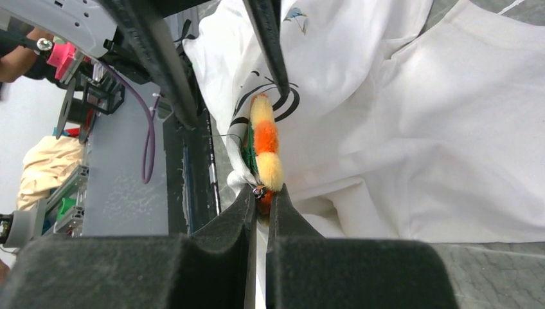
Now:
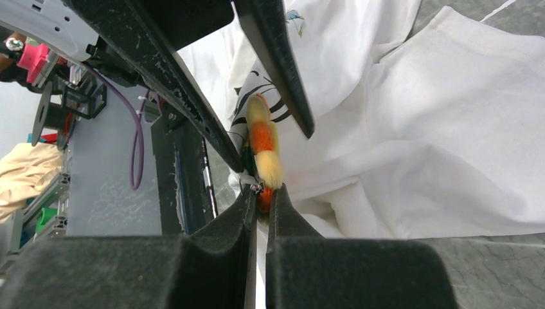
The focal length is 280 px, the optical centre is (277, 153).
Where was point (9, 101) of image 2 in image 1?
[40, 96]
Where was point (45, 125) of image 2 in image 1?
[68, 119]
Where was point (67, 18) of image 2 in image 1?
[86, 15]
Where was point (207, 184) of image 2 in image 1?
[212, 180]
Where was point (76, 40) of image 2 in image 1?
[94, 35]
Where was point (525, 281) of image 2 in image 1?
[523, 293]
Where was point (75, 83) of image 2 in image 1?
[97, 80]
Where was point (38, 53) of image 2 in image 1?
[66, 52]
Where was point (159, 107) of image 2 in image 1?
[170, 103]
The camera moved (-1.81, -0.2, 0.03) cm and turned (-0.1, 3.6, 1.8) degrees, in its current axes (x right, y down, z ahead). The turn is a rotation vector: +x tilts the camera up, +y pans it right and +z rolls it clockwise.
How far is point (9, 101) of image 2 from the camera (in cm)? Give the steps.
Same point in image 1: (40, 96)
Lens distortion: small
Without the rotation = (40, 96) rotated by (0.1, -3.6, -1.8) degrees = (6, 100)
Disparity in x = 6 - 9 = -3 px, too small to triangulate
Depth ≈ 206.4 cm
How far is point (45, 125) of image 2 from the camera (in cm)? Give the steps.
Same point in image 1: (68, 119)
Lens distortion: small
Without the rotation = (68, 119) rotated by (0.1, -3.6, -1.8) degrees = (38, 124)
Disparity in x = 38 - 45 = -7 px, too small to triangulate
Depth ≈ 77.2 cm
